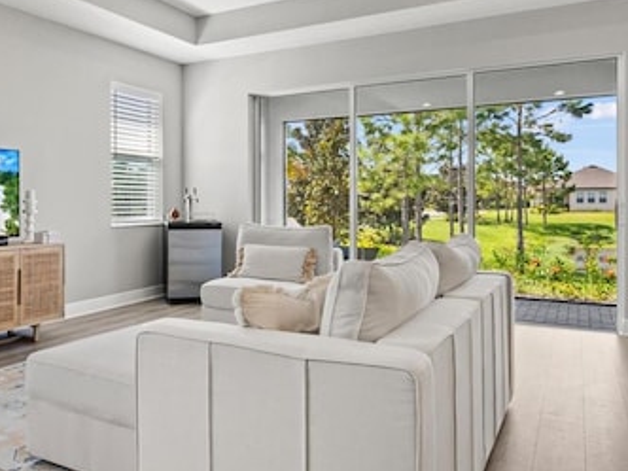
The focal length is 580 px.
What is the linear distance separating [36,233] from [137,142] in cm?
184

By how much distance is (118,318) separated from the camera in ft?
16.5

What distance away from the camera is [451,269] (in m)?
2.66

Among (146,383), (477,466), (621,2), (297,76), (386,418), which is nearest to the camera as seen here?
(386,418)

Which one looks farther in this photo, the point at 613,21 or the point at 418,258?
the point at 613,21

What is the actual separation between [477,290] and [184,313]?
11.2ft

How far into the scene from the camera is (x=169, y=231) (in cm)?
597

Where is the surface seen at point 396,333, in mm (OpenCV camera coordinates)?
(229, 287, 1794)

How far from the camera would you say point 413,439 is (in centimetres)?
142

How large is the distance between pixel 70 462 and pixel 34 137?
3364 millimetres

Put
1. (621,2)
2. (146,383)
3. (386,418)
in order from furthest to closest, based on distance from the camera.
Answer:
(621,2), (146,383), (386,418)

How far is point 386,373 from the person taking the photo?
1435 mm

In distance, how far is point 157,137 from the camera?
629 cm

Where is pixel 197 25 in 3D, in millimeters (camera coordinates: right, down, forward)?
(-1203, -2157, 5798)

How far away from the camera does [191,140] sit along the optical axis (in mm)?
6616

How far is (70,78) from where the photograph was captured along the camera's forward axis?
5.03 metres

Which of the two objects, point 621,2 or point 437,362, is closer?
point 437,362

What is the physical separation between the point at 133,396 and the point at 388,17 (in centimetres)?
426

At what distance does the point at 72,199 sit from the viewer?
5.10m

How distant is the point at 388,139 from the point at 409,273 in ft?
13.4

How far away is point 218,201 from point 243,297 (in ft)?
15.9

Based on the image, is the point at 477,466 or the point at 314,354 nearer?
the point at 314,354

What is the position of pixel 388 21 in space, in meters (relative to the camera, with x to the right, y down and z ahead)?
(0.64, -1.92, 5.35)
